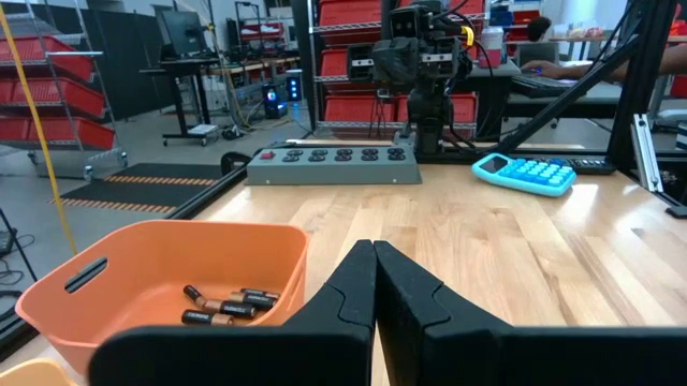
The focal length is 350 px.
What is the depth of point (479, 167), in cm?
63.1
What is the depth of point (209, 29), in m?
4.14
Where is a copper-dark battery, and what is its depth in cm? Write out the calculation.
Location: (194, 316)
Edges: (181, 316), (232, 319)
Size in pixels = sqrt((232 - 181)^2 + (319 - 316)^2) = 51 px
True size ≈ 4.9 cm
Distance = focal length * true size / size in pixels = 350 * 4.9 / 51 = 33.6 cm
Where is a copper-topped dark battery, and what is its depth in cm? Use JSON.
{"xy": [234, 309], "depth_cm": 32.6}
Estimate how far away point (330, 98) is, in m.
2.68
